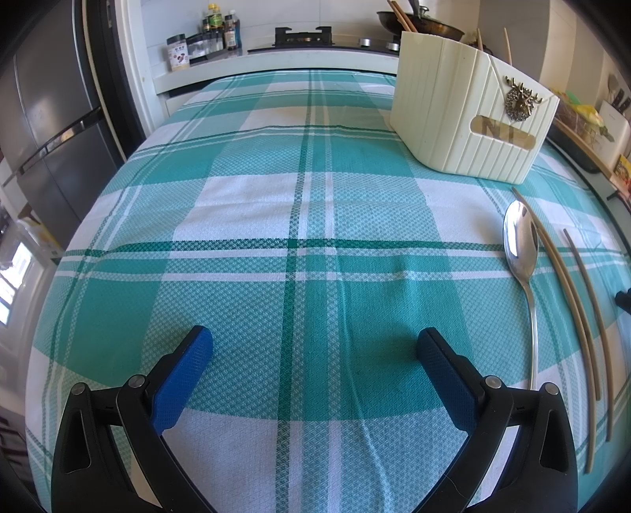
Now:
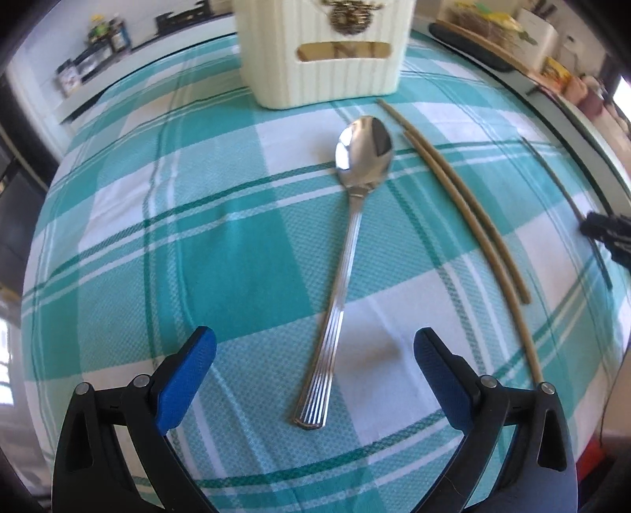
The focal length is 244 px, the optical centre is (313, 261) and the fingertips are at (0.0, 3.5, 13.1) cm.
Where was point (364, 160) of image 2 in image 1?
[528, 251]
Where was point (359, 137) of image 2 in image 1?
[522, 225]
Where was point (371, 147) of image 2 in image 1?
[532, 239]
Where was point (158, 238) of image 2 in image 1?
[311, 269]
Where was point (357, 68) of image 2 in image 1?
[507, 153]
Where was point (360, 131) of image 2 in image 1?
[522, 219]
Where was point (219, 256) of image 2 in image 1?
[397, 319]
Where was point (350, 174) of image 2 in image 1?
[517, 262]
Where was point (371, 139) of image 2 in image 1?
[531, 231]
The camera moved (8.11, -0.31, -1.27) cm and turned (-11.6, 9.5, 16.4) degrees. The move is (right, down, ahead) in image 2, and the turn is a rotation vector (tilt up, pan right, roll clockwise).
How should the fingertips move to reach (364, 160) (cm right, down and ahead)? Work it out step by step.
In image 1: (528, 251)
Lens distortion: too large to triangulate
Depth ≈ 15.2 cm
Right of the camera ≈ 3.5 cm
Down from the camera ≈ -6.8 cm
From the fingertips = (right, down, depth) - fingertips = (3.5, -6.8, 15.2) - (0.0, 3.5, 13.1) = (3.5, -10.3, 2.1) cm
Between the fingers? no
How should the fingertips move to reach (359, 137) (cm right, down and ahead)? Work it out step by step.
In image 1: (522, 225)
Lens distortion: too large to triangulate
Depth ≈ 15.3 cm
Right of the camera ≈ 3.2 cm
Down from the camera ≈ -8.7 cm
From the fingertips = (right, down, depth) - fingertips = (3.2, -8.7, 15.3) - (0.0, 3.5, 13.1) = (3.2, -12.2, 2.2) cm
Between the fingers? no
